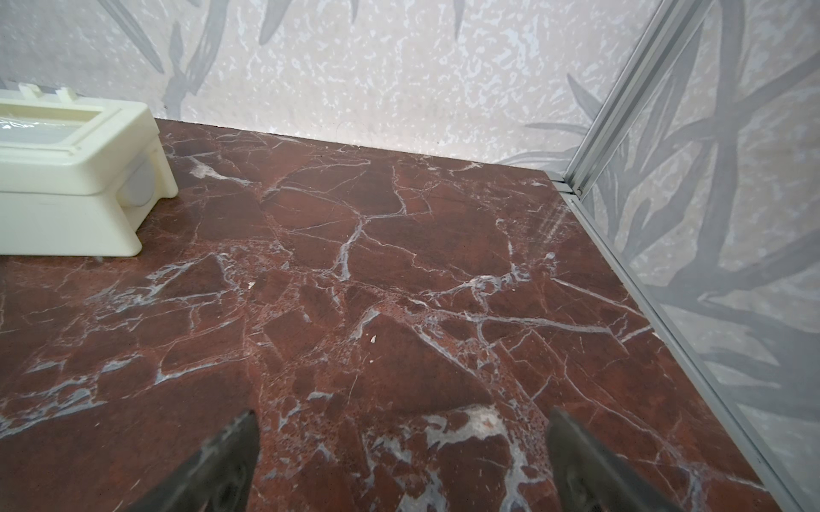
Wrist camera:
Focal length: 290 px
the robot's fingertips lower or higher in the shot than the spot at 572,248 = lower
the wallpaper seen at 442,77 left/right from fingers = right by 5 cm
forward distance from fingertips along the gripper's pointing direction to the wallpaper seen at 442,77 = 38 cm
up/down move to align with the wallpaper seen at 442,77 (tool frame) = up by 12 cm
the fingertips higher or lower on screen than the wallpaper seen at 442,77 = lower
